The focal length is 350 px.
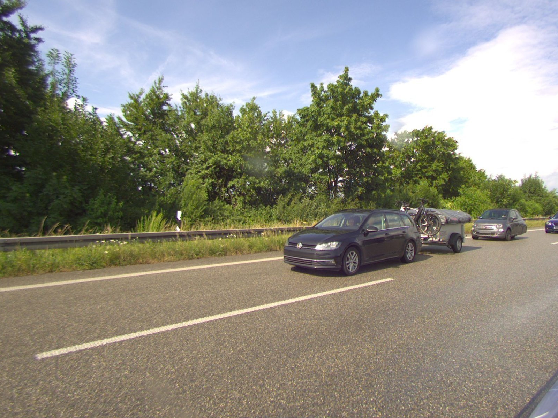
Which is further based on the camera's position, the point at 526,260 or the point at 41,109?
the point at 41,109

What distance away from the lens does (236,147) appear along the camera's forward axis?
17.6 meters

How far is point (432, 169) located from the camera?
1300 inches

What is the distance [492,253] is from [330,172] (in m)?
9.54

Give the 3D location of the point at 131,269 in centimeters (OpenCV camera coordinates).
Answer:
(-347, 137, 837)

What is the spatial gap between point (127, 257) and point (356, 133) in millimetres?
12897

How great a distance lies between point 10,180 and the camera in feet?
42.0

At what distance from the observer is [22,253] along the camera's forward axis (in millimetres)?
8205

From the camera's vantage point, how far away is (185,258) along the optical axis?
987 cm

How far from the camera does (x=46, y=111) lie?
11.7 meters

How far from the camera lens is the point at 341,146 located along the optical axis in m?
18.3

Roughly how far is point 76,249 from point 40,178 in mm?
3623

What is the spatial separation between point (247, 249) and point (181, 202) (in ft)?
13.8

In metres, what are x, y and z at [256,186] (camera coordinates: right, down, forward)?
(-1.26, -1.26, 20.16)

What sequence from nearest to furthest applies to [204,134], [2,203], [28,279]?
[28,279]
[2,203]
[204,134]

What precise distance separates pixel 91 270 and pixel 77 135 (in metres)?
5.87

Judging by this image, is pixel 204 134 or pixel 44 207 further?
pixel 204 134

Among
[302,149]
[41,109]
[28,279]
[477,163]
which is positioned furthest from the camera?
[477,163]

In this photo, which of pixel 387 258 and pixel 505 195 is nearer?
pixel 387 258

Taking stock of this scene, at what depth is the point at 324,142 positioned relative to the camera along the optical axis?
1867 centimetres

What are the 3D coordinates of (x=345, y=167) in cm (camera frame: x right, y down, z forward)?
(439, -261, 2255)

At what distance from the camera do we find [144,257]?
940 centimetres

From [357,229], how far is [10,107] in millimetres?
13043
